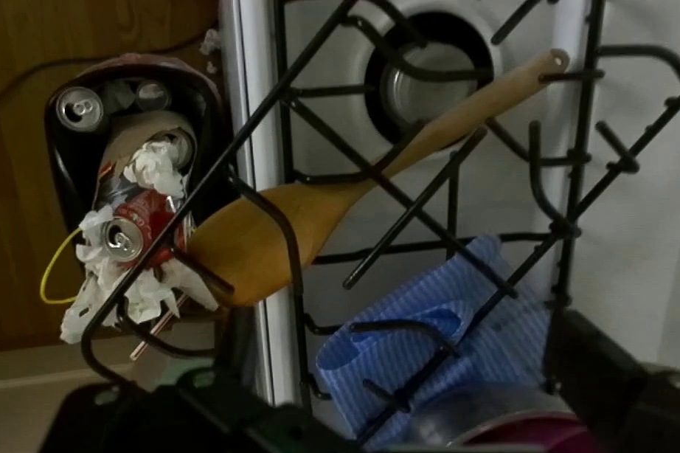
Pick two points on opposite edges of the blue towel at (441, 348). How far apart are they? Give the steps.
True size ≈ 17.8 cm
Edge pixels: (336, 403), (538, 298)
Size in pixels = √((538 - 336)² + (403 - 298)²) = 228 px
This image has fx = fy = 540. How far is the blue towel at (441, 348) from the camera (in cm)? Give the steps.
Distance from the camera = focal length × true size / size in pixels = 540 × 17.8 / 228 = 42.2 cm
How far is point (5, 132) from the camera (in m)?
1.210
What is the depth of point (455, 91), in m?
0.394
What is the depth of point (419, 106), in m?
0.395
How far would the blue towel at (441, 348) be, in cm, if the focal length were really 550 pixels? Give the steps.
Distance from the camera = focal length × true size / size in pixels = 550 × 17.8 / 228 = 42.9 cm
